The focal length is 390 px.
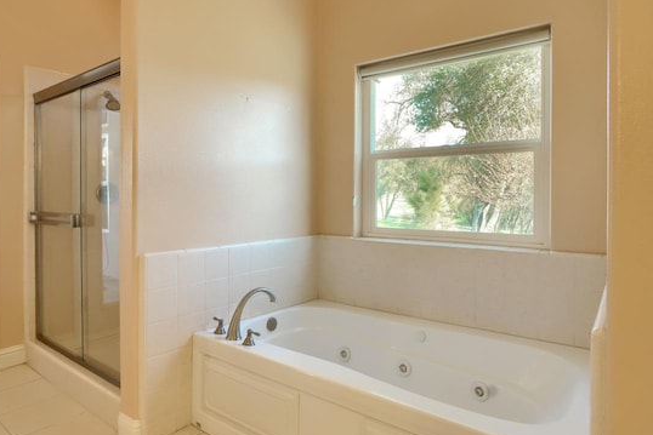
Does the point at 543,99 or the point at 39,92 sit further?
the point at 39,92

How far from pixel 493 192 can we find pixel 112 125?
2196mm

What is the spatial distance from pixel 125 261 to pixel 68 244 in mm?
998

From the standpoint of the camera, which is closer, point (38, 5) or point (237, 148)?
point (237, 148)

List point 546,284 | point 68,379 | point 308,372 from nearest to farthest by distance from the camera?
point 308,372 < point 546,284 < point 68,379

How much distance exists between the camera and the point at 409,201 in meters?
2.54

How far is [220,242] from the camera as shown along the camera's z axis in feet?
7.22

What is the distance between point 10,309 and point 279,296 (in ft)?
6.16

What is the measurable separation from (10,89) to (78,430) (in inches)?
87.4

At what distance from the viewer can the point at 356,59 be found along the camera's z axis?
8.71 ft

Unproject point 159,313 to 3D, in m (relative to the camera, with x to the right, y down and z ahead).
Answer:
(-0.80, 0.46, 1.91)

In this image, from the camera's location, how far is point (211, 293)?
2.13 metres

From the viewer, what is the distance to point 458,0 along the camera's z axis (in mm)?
2219

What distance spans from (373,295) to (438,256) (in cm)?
53

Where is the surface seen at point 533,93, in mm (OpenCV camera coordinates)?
(1111, -664, 2094)

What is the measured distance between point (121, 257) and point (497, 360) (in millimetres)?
1929

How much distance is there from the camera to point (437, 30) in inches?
90.7

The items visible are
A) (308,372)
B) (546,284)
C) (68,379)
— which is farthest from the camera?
(68,379)

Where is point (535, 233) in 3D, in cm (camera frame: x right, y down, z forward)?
(111, 8, 207)

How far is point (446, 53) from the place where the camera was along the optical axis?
2316 mm

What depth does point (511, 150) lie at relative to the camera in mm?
2155

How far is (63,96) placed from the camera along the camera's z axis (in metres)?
2.58

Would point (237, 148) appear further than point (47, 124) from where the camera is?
No
